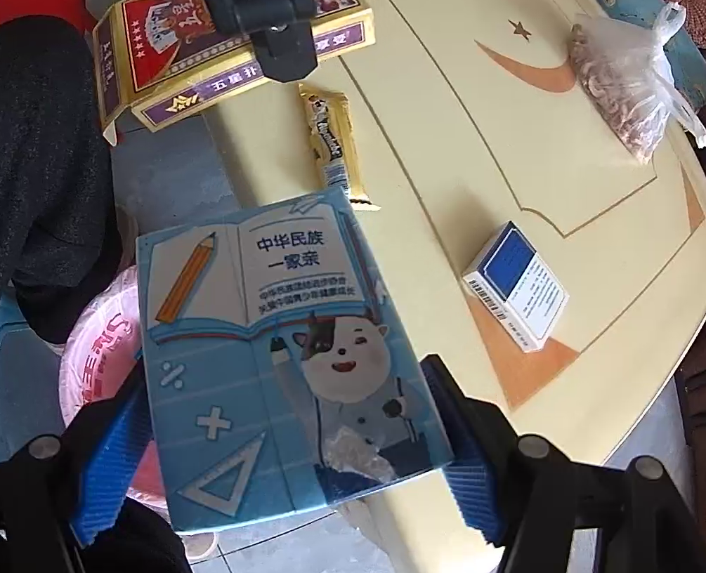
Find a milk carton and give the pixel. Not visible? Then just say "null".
<288, 374>
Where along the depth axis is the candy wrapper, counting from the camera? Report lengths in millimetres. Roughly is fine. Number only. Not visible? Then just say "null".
290
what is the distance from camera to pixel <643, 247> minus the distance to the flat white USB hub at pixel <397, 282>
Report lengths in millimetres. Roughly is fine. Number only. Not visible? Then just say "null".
null
